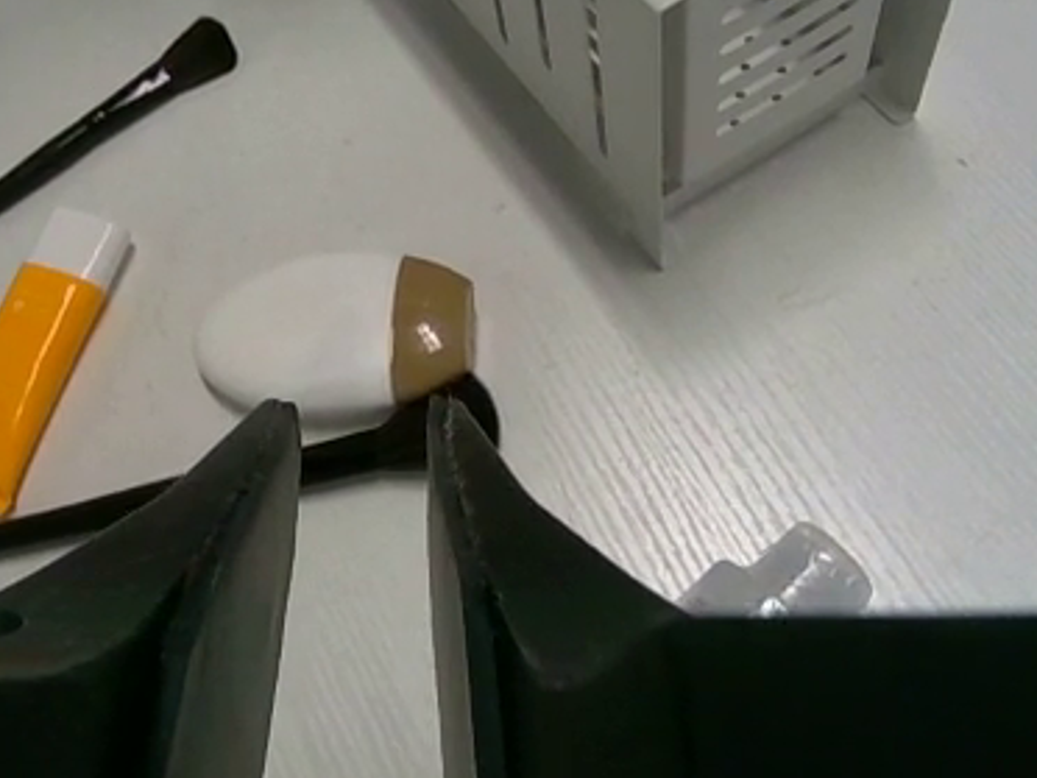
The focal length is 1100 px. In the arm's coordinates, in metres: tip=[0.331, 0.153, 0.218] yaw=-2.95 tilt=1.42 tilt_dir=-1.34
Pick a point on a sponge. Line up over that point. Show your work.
Sponge: pixel (310, 333)
Where the gripper would land: (520, 702)
Offset right in the image ~ -0.064 m
Offset up in the image ~ 0.116 m
Image right, in the arm's axes = (cos(yaw), sin(yaw)) = (cos(-2.95), sin(-2.95)) = (-0.982, -0.190)
Image up, in the arm's axes = (-sin(yaw), cos(yaw)) = (0.190, -0.982)
Move = offset right * image right + offset up * image up = -0.064 * (-0.982, -0.190) + 0.116 * (0.190, -0.982) = (0.085, -0.102) m
Goal = tip + move = (0.331, 0.153) + (0.085, -0.102) = (0.416, 0.051) m
Length of the move = sqrt(0.085**2 + (-0.102)**2) = 0.133 m
Lined up before the move (within 0.02 m)? 0.133 >= 0.02, so no
